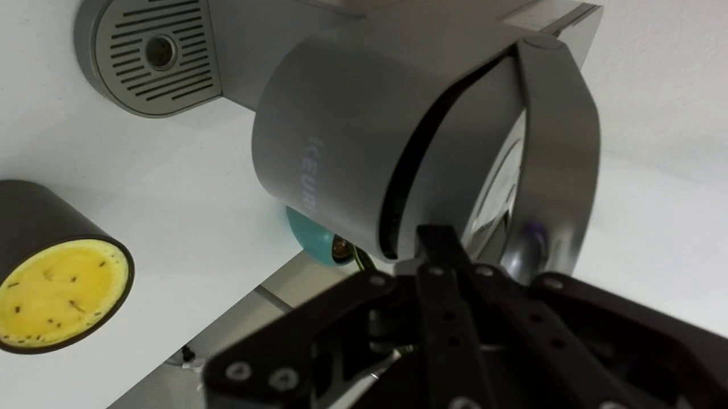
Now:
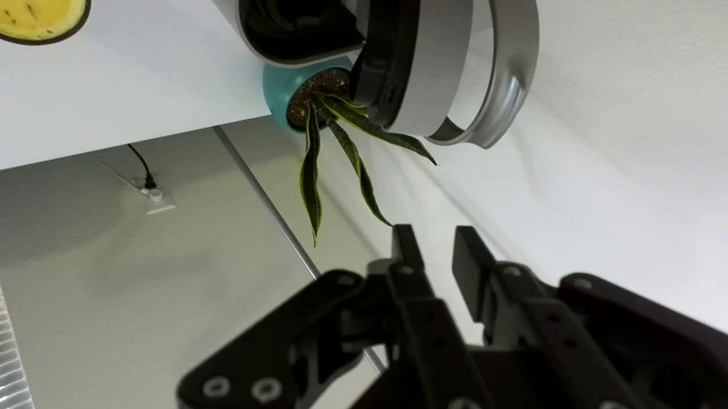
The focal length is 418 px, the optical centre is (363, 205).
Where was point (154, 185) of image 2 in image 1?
[193, 355]
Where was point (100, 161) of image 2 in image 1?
hidden
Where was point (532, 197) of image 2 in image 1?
[596, 230]
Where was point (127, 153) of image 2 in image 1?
hidden
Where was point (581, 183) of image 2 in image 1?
[647, 202]
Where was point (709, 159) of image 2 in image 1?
out of view
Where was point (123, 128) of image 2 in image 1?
[167, 337]
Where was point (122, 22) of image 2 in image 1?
[146, 243]
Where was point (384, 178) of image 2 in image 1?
hidden
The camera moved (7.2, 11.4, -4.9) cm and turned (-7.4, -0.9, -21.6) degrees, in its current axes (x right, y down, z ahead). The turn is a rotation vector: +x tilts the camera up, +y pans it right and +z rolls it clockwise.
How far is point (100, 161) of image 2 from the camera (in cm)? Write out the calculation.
In image 1: hidden, so can't triangulate
Estimated depth ~ 115.2 cm
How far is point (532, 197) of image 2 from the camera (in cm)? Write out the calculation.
In image 1: (596, 230)
Lens distortion: small
Corrected for the turn = (596, 230) rotated by (7.4, 0.9, 21.6) degrees = (586, 262)
Shift in y = 262 - 197 = 65 px
Pixels from centre = 262 - 205 = 57 px
Depth = (focal length * move down - pixels from centre * move ahead) / shift = (418 * 11.4 - 57 * (-4.9)) / 65 = (4765.2 - (-279.3)) / 65 = 5044.5 / 65 = 77.6 cm
